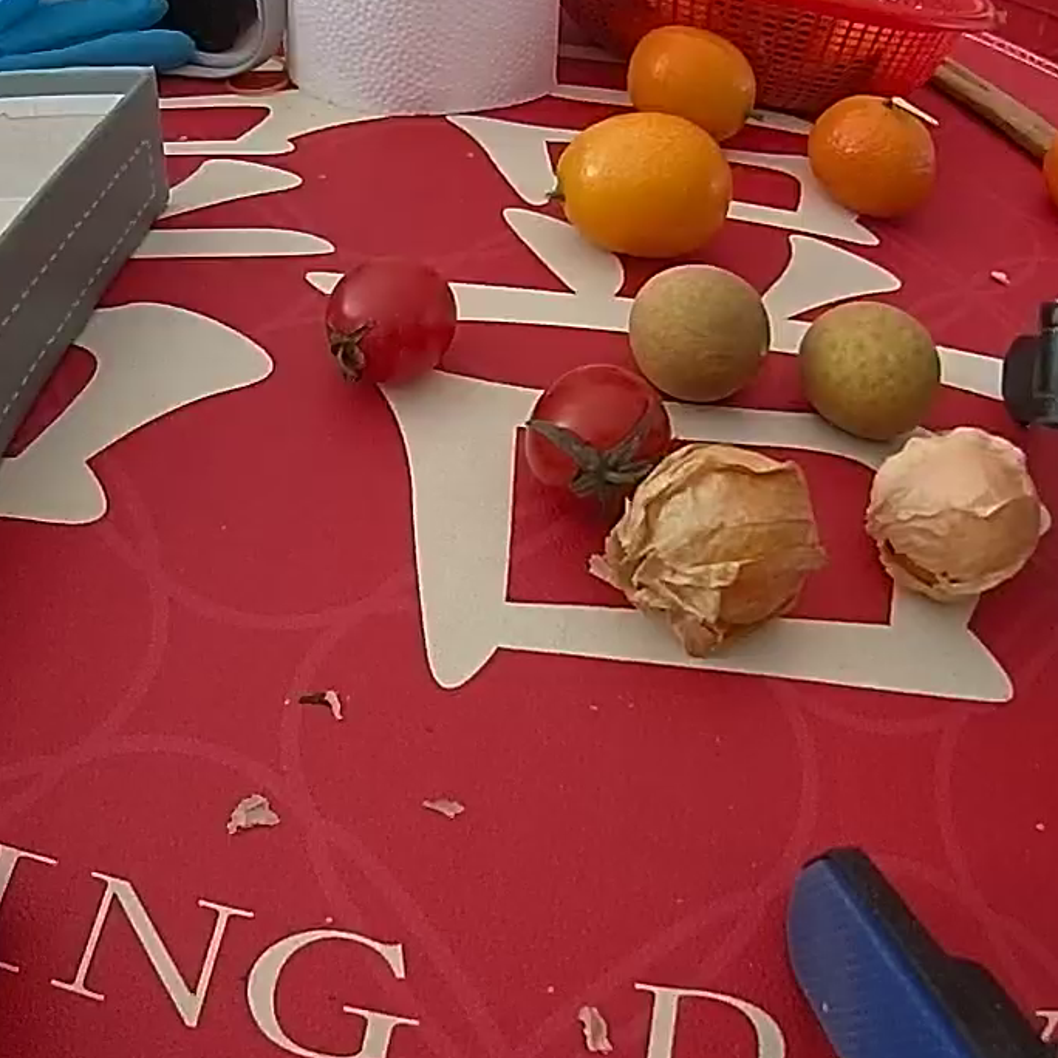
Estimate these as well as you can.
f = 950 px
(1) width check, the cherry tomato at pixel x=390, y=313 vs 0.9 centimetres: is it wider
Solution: Yes
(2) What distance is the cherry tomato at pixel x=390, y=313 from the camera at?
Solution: About 0.16 metres
